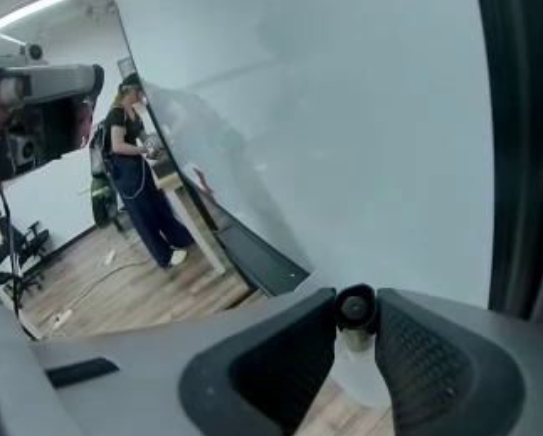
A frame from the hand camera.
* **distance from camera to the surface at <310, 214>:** 8 in
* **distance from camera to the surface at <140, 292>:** 91 in
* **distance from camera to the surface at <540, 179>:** 2 in
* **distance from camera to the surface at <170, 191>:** 63 in
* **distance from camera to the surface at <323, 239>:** 9 in
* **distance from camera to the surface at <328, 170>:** 6 in
